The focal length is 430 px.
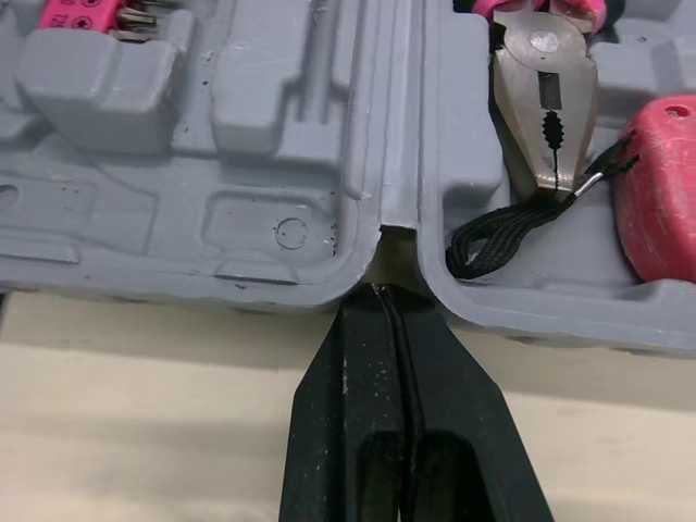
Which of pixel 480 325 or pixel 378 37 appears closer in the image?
pixel 480 325

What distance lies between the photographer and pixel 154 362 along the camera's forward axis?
97 mm

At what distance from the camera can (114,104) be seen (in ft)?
0.31

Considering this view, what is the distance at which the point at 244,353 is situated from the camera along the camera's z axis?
0.321 ft

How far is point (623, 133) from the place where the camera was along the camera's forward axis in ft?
0.36

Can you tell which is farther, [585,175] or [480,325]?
[585,175]

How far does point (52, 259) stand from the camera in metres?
0.08

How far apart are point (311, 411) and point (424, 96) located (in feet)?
0.24

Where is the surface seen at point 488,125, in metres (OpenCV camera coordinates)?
(0.033, -0.033, 0.099)

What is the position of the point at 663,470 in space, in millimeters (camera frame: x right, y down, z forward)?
(72, 46, 95)

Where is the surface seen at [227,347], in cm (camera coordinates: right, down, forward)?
(-2.8, 1.9, 9.8)

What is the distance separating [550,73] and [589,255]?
47mm

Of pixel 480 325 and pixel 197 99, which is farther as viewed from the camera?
pixel 197 99

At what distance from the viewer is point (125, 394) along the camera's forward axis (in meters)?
0.10

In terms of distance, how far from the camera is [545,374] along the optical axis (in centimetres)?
10.0

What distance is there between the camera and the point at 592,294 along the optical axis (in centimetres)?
10.1

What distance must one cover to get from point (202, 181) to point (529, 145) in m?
0.08

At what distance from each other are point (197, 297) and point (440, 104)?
69 mm

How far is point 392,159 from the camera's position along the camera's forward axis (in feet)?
0.30

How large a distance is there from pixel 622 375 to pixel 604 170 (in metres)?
0.05
